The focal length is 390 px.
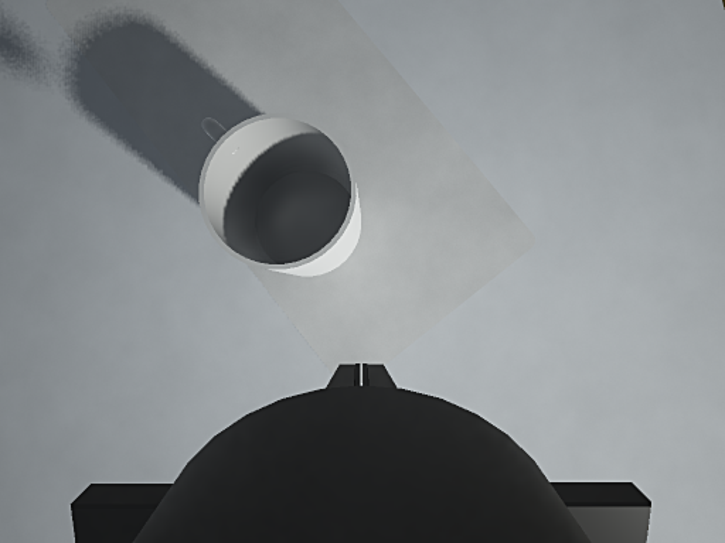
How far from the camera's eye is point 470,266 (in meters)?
0.32

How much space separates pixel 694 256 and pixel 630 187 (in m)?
0.08

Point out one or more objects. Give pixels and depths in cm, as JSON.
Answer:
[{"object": "mug", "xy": [281, 194], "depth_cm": 32.5}]

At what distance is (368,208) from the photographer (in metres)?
0.33

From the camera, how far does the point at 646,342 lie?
0.32m

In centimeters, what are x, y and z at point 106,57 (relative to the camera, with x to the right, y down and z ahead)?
(-22.2, -18.7, 33.8)

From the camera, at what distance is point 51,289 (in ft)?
1.08

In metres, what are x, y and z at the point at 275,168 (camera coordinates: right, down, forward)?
(-0.068, -0.080, 0.302)

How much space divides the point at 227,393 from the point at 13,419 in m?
0.18

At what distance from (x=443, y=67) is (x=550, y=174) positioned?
12.8 centimetres

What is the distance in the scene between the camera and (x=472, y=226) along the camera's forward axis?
1.062 feet

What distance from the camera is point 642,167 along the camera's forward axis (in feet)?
1.06

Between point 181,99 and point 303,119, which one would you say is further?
point 181,99

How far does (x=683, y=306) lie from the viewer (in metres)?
0.32

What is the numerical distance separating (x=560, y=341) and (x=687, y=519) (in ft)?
0.56

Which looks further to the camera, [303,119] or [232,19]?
[232,19]

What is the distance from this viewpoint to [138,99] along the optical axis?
1.102ft
